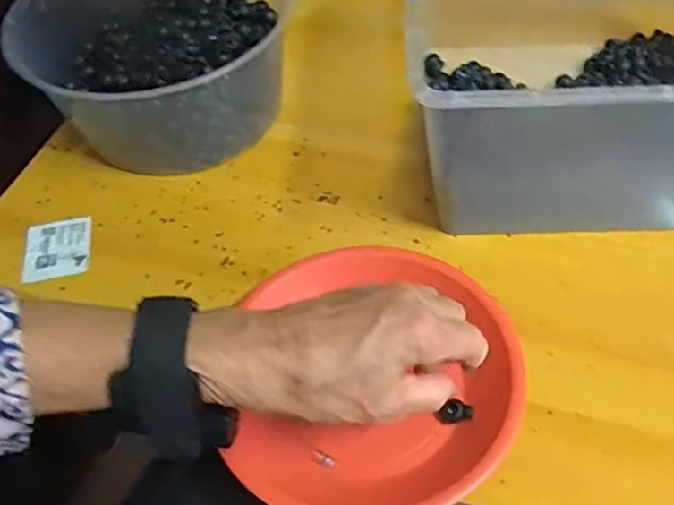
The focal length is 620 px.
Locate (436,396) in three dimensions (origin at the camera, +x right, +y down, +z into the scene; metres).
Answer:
(0.053, 0.075, 0.314)

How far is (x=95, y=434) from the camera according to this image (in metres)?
0.867

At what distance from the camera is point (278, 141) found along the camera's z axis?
57.8 centimetres

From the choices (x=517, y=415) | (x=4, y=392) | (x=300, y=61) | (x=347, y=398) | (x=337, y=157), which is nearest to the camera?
(x=4, y=392)

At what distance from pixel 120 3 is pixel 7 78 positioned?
0.123m

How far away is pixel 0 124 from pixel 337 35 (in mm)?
360

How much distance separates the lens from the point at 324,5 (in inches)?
28.51

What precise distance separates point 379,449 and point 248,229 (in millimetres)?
218

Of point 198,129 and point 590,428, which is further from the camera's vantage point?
point 198,129

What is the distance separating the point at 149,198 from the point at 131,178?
0.090 ft

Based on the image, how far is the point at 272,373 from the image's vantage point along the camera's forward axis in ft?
0.910

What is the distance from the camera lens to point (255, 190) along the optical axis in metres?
0.540

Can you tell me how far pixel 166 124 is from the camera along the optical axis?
1.762 feet

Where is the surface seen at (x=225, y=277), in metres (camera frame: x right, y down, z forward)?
(-0.084, 0.021, 0.486)

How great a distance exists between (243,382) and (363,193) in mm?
279

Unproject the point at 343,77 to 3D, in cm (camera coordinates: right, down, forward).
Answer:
(1.0, -18.9, 70.6)

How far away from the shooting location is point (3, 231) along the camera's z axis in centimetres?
52.9

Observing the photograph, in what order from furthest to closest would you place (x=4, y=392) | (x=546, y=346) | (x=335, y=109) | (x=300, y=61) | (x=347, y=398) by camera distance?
(x=300, y=61) → (x=335, y=109) → (x=546, y=346) → (x=347, y=398) → (x=4, y=392)

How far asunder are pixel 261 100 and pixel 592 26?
0.337 metres

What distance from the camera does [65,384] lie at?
10.10 inches

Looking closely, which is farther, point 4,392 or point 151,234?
point 151,234

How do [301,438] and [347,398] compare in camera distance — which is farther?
[301,438]

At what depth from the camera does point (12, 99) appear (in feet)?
1.987
